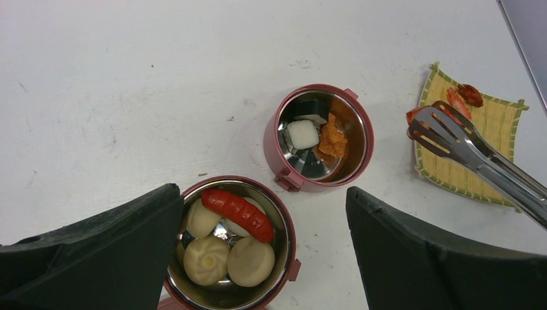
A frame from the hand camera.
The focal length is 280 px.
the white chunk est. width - 1.6 inches
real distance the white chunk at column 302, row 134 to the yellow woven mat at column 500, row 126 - 16.3 inches
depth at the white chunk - 15.8 inches
